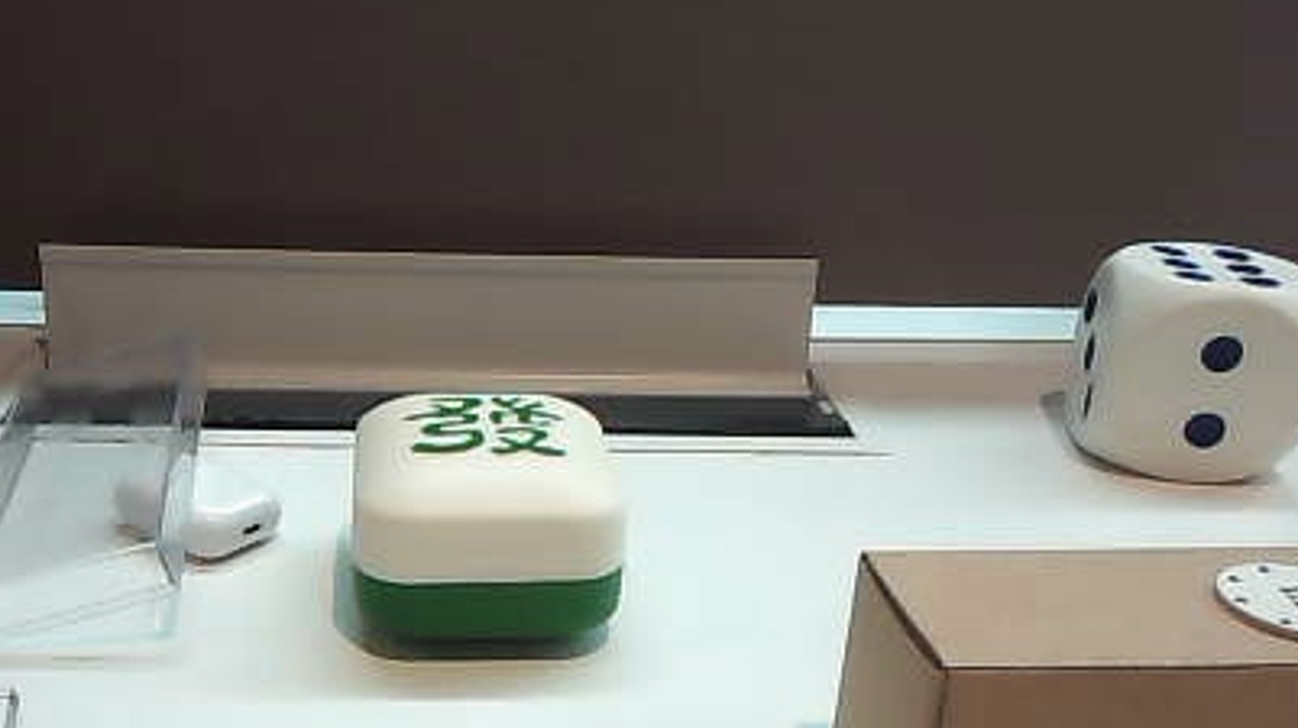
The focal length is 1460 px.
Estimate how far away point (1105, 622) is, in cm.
36.1
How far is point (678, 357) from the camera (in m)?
0.720
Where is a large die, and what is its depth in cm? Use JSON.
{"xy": [1202, 334], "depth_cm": 58.5}
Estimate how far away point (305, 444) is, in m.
0.627
